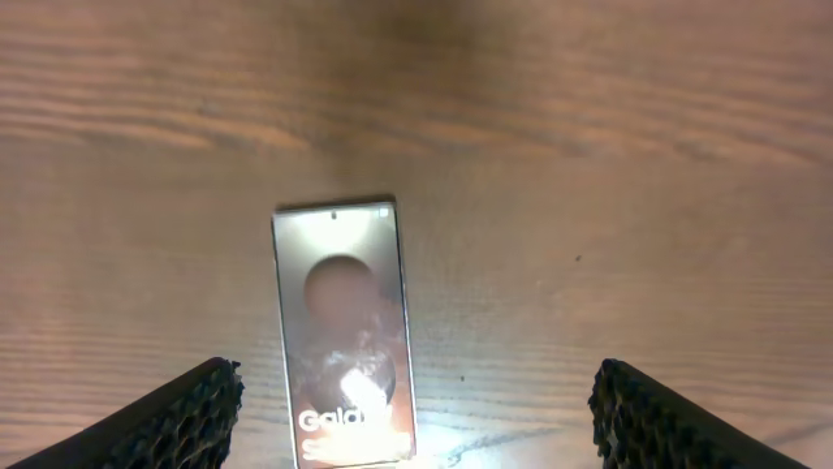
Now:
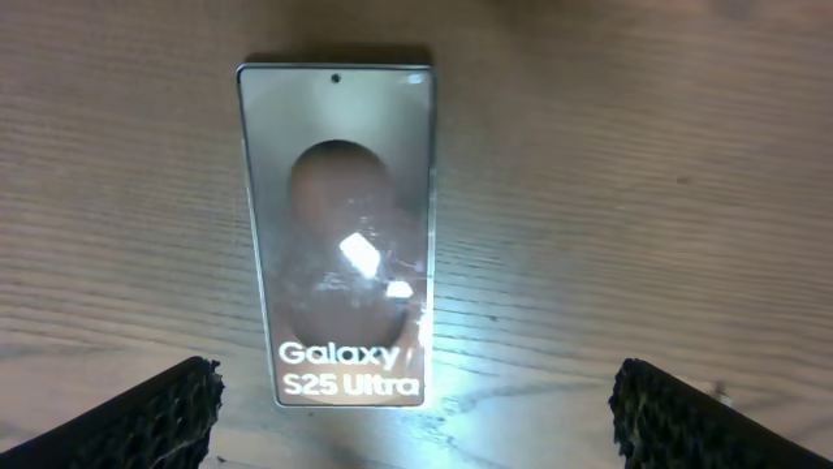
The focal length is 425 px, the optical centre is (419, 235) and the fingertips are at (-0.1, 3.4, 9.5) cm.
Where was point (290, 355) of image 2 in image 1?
[308, 422]
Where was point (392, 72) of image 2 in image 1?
[369, 207]
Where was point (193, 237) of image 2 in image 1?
[236, 335]
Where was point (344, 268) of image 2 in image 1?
[345, 345]
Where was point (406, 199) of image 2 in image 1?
[386, 291]
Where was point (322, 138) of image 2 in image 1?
[326, 254]
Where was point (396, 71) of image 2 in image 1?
[371, 206]
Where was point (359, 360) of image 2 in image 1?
[361, 421]
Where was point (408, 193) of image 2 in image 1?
[386, 286]
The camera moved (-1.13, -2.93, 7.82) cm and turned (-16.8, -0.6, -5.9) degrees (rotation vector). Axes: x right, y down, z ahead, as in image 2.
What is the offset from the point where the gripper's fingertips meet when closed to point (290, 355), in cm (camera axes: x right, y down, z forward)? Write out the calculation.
Same point in image 1: (308, 422)
Lens distortion: small
With the camera's turn undone = (308, 422) rotated by (16.8, 0.6, 5.9) degrees = (310, 276)
Parallax in y = 276 − 355 = -79 px
Pixels from centre = 276 − 235 = 41 px
Depth = (focal length × move down − pixels from centre × move ahead) / parallax = (425 × (-2.93) − 41 × 7.82) / (-79) = (-1245.25 − 320.62) / (-79) = -1565.87 / (-79) = 19.8 cm
Right of the camera = (x − centre x) × depth / focal length = (290 − 419) × 19.8 / 425 = -6.0 cm
Down from the camera = (y − centre y) × depth / focal length = (355 − 235) × 19.8 / 425 = 5.6 cm
Offset = (right, down, depth) − fingertips = (-6.0, 5.6, 19.8) − (-0.1, 3.4, 9.5) = (-5.9, 2.2, 10.3) cm
Between the fingers? no
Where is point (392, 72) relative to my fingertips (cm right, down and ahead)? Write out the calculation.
Same point in image 1: (369, 207)
Lens distortion: small, but the parallax is too slight for a reliable depth
Depth ≈ 15.9 cm
Right of the camera = (x − centre x) × depth / focal length = (392 − 419) × 15.9 / 425 = -1.0 cm
Down from the camera = (y − centre y) × depth / focal length = (72 − 235) × 15.9 / 425 = -6.1 cm
Offset = (right, down, depth) − fingertips = (-1.0, -6.1, 15.9) − (-0.1, 3.4, 9.5) = (-0.9, -9.5, 6.4) cm
Between the fingers? no
